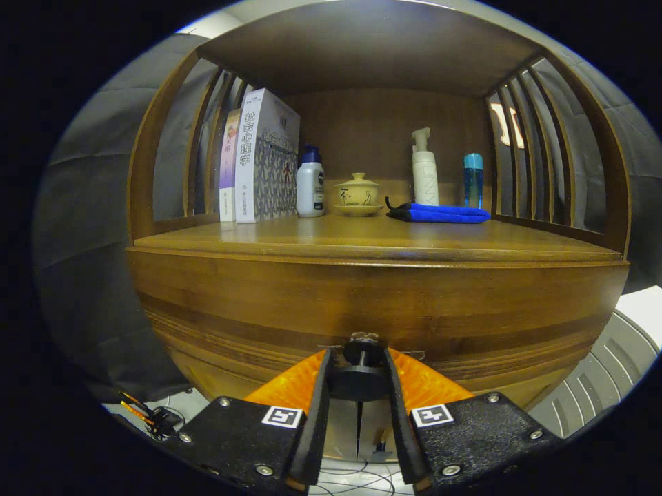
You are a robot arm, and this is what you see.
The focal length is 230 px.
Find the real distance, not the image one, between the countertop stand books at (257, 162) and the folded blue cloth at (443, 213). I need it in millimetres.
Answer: That's roughly 274 millimeters.
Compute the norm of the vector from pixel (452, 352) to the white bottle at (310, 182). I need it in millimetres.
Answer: Straight line: 318 millimeters.
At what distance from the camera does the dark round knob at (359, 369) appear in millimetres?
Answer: Somewhere near 106 millimeters.
